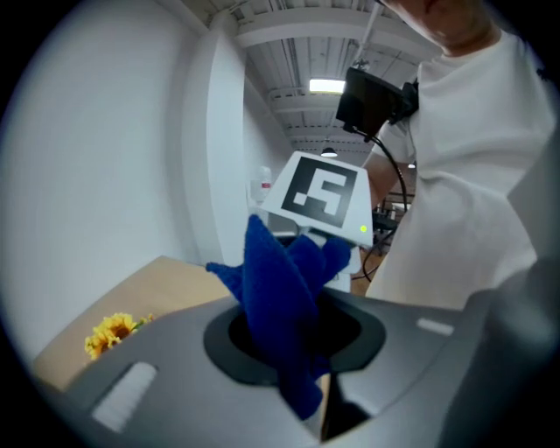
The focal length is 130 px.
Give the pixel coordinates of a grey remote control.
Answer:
(166, 375)

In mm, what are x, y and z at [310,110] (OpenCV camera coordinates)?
(572, -2430, 2366)

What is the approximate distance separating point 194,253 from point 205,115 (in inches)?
38.01

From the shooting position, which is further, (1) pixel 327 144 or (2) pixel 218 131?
(1) pixel 327 144

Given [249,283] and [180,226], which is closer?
[249,283]

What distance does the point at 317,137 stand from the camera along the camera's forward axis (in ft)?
11.601

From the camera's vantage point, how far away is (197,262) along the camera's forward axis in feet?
2.966

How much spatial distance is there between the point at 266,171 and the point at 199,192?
0.886 m

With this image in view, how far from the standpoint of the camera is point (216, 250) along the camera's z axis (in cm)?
88.1

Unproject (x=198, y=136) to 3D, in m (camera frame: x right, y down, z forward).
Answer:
(-0.541, -0.540, 0.662)

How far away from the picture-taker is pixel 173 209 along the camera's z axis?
2.334 feet

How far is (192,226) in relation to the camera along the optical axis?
855mm

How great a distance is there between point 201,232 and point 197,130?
0.686 m

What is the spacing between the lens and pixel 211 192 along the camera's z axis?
77.0cm

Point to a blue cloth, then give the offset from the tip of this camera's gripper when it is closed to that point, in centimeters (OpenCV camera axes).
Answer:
[278, 281], offset (-1.1, -2.1, -4.2)

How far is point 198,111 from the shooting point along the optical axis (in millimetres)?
611

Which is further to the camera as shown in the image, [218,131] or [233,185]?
[233,185]

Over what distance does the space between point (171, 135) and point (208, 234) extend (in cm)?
72.6

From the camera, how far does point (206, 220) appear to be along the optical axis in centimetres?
82.3
